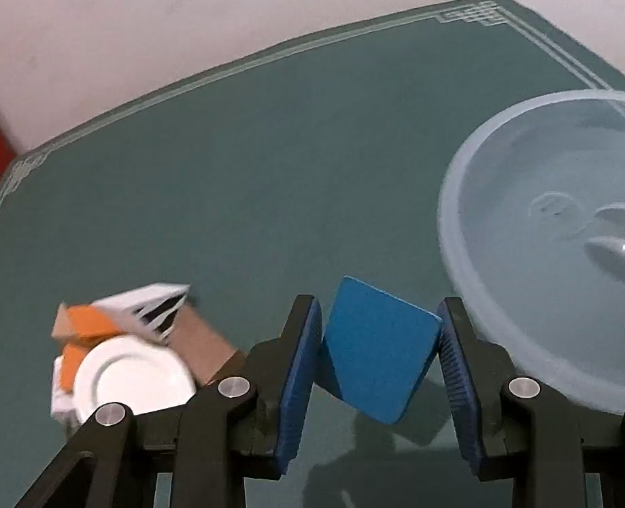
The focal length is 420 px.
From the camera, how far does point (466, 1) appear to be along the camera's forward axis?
17.16 inches

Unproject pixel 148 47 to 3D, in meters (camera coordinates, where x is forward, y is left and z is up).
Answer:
(0.490, 0.233, 0.267)

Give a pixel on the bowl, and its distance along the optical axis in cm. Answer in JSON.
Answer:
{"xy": [613, 105], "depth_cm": 22.5}

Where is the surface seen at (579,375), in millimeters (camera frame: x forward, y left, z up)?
(138, -103, -52)

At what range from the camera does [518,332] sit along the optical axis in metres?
0.159

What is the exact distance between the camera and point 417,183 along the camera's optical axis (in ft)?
0.895

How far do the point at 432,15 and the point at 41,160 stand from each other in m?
0.555

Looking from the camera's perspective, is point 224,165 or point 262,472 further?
point 224,165

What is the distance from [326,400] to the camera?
0.662ft

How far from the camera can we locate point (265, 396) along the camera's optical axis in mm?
78

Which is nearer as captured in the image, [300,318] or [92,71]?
[300,318]

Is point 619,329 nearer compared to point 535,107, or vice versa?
point 619,329

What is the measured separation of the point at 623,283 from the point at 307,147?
25.0 centimetres

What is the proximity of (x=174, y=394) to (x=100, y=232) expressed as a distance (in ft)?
0.664

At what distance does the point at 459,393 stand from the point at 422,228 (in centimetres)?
17.8

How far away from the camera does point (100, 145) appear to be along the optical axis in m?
0.449

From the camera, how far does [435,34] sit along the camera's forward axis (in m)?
0.398

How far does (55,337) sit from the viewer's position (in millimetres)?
242

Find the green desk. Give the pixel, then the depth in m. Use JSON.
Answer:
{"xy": [239, 173], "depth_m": 0.335}

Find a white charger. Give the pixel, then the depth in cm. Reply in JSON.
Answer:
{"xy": [62, 401], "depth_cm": 21.7}
